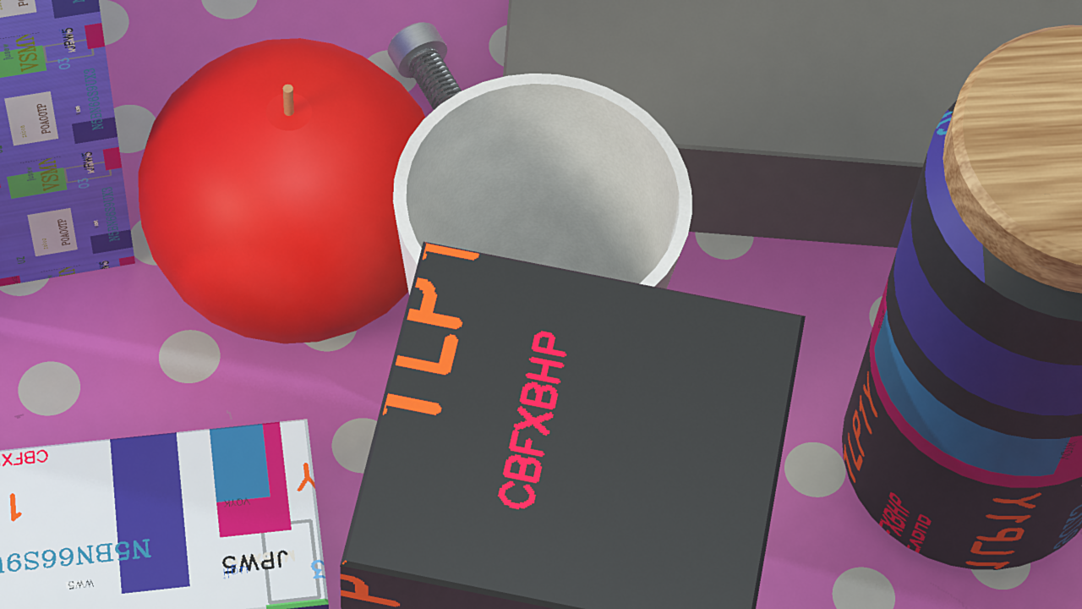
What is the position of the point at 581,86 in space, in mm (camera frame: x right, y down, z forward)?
(10, -52, 669)

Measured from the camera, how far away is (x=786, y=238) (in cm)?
77.2

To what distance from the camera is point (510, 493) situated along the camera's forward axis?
0.50 meters

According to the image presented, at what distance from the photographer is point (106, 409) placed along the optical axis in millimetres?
735

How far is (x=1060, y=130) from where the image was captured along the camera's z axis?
60.9cm

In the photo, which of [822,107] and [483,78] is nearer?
[822,107]

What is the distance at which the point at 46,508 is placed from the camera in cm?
67.7

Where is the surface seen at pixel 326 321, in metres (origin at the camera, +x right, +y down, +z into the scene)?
(-0.055, 0.004, 0.711)

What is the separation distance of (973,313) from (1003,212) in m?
0.03

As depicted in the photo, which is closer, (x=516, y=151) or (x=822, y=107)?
(x=516, y=151)

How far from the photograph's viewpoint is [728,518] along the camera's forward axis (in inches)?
19.63

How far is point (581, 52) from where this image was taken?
0.75 m

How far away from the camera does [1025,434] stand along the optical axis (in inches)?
25.75

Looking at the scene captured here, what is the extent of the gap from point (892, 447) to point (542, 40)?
0.15 metres

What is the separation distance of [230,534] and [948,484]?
0.581ft

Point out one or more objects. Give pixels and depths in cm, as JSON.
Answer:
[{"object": "bolt", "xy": [423, 61], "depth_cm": 78.4}]

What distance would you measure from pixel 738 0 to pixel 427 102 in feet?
0.31

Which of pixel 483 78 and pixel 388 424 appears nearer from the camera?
pixel 388 424
